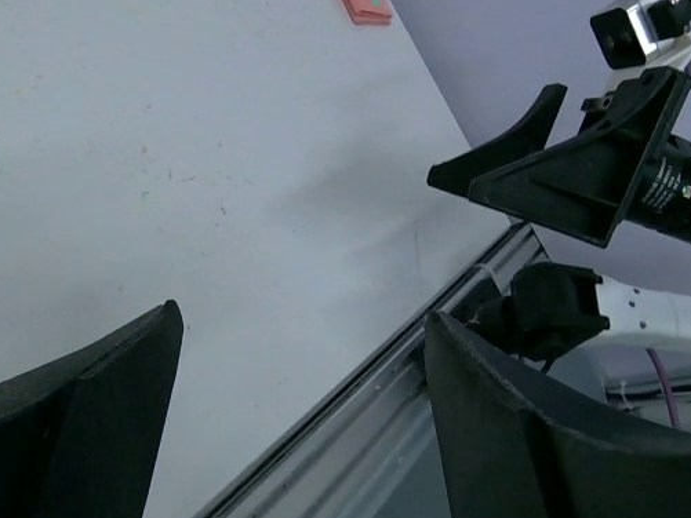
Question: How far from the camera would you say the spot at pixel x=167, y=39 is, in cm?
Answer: About 46.3 cm

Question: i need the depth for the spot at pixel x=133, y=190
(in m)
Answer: About 0.395 m

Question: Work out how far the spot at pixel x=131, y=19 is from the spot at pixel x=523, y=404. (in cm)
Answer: About 47.2 cm

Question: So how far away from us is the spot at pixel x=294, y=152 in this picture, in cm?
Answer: About 52.7 cm

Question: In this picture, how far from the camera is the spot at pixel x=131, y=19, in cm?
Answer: About 44.4 cm

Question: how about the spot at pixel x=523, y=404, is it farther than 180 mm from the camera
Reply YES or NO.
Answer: NO

